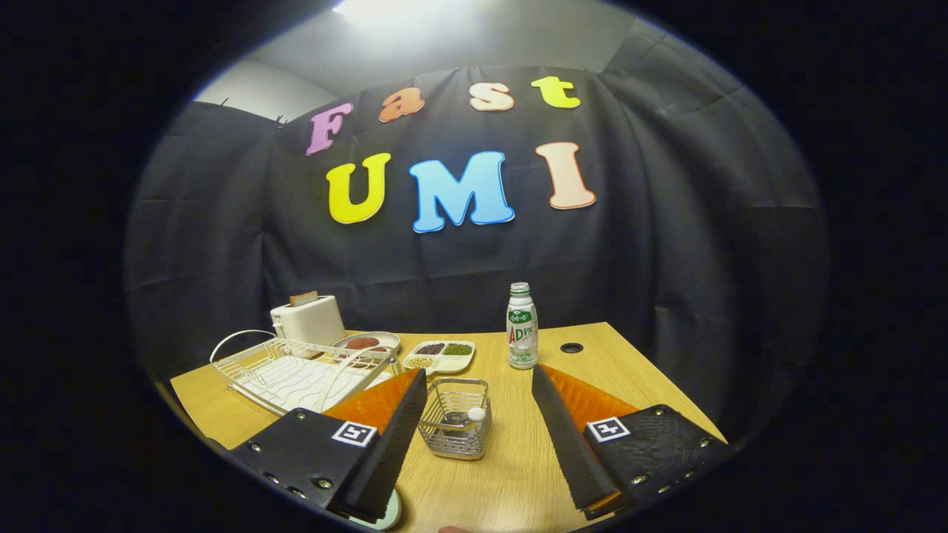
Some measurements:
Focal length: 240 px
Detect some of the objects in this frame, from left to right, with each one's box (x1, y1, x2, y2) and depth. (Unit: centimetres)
1. white toaster: [270, 295, 346, 346]; 55.3 cm
2. colorful letter: [306, 103, 353, 155]; 71.2 cm
3. bread slice: [322, 369, 420, 434]; 9.1 cm
4. colorful letter: [327, 152, 391, 224]; 76.3 cm
5. white divided plate: [333, 332, 400, 358]; 64.6 cm
6. colorful letter: [379, 87, 425, 122]; 70.8 cm
7. white divided plate: [402, 341, 475, 375]; 48.4 cm
8. colorful letter: [409, 151, 515, 233]; 72.9 cm
9. white green bottle: [507, 282, 538, 369]; 44.2 cm
10. colorful letter: [535, 142, 596, 209]; 71.1 cm

